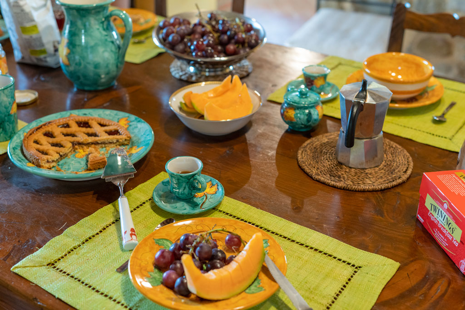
Prompt: When you look at this picture and think about how far things are from the camera, which would you say is nearer, the woven straw trivet or the orange saucer plate at (413,101)? Tell me briefly.
Response: That's the woven straw trivet.

Prompt: The lattice tart and the silver footed fruit bowl at (220,57): which one is nearer to the camera? Tell me briefly.
Response: The lattice tart, by the look of it.

Prompt: So how far is the pie server at (120,179) from pixel (115,217)? Tell me briefly.
Response: ~0.08 meters

Prompt: Along the viewing direction, how far away is the pie server? Tell me briefly.
Response: It's roughly 1.30 meters from the lens.

